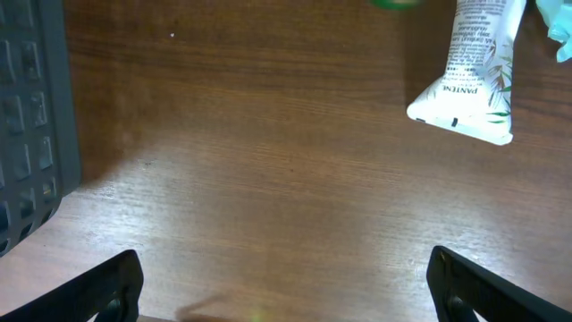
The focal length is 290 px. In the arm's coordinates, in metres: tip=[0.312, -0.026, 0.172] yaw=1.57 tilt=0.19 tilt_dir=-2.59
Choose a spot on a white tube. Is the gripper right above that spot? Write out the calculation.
White tube: at (463, 104)
Going straight down, the gripper lands at: (305, 140)
Offset right in the image ≈ 0.112 m
Offset up in the image ≈ 0.040 m
Image right, in the arm's axes = (cos(yaw), sin(yaw)) = (cos(1.57), sin(1.57)) = (0.001, 1.000)
Image up, in the arm's axes = (-sin(yaw), cos(yaw)) = (-1.000, 0.001)
Move = offset right * image right + offset up * image up = 0.112 * (0.001, 1.000) + 0.040 * (-1.000, 0.001) = (-0.040, 0.112) m
Target = tip + move = (0.312, -0.026) + (-0.040, 0.112) = (0.272, 0.086) m
Length of the move = sqrt((-0.040)^2 + 0.112^2) = 0.119 m
Lined up (within 0.02 m)? 0.119 >= 0.02, so no
